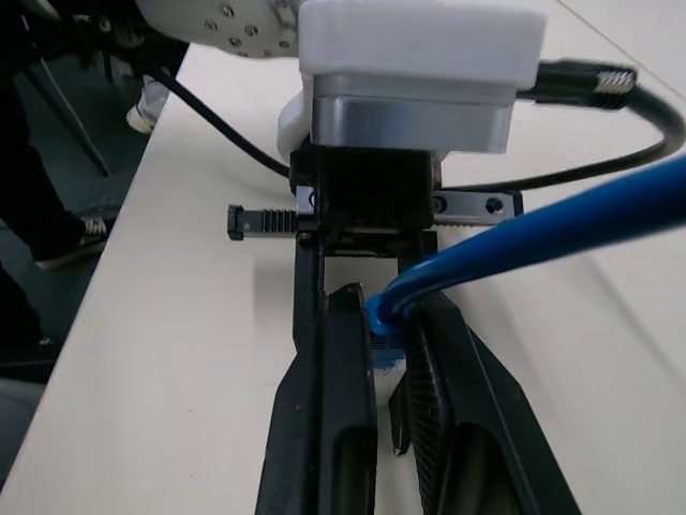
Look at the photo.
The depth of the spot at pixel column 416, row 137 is 8 centimetres.
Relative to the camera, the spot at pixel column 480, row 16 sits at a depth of 7 centimetres.
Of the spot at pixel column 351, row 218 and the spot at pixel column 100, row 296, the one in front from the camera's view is the spot at pixel column 351, row 218.
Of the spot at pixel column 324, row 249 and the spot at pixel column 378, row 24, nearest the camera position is the spot at pixel column 378, row 24.
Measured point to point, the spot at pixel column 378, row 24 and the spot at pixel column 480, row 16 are 2 centimetres apart.
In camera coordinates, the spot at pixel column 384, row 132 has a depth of 8 centimetres.
